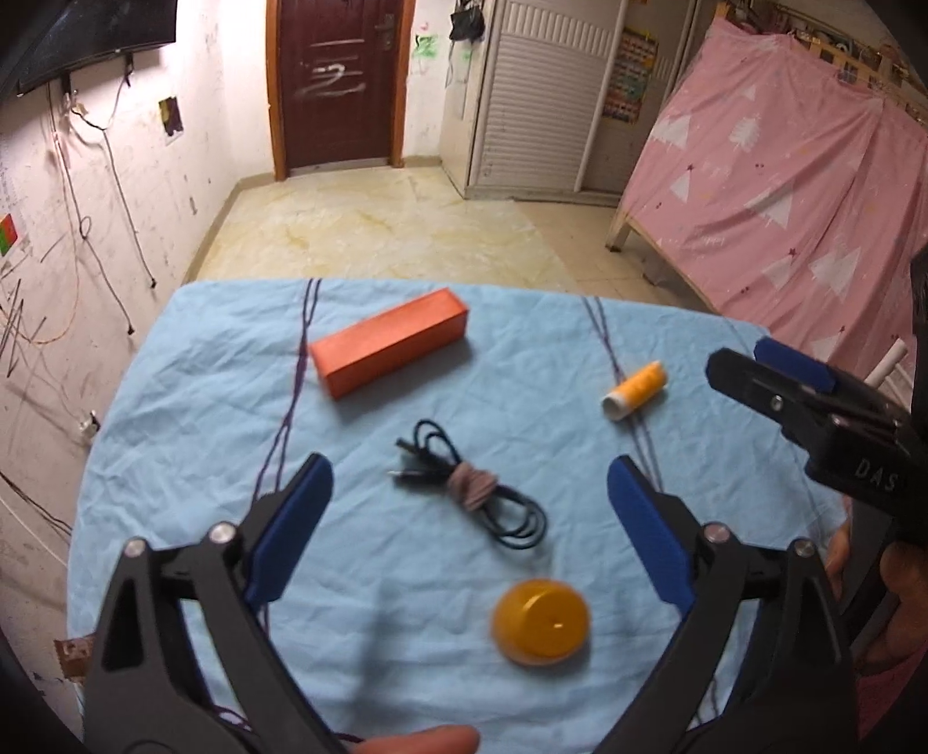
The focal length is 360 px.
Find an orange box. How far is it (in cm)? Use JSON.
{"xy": [381, 344], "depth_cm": 18.2}
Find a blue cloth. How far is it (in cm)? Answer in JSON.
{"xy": [381, 619], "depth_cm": 11.9}
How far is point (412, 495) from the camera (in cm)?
15.9
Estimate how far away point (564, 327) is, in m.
0.243
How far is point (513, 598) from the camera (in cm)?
12.2
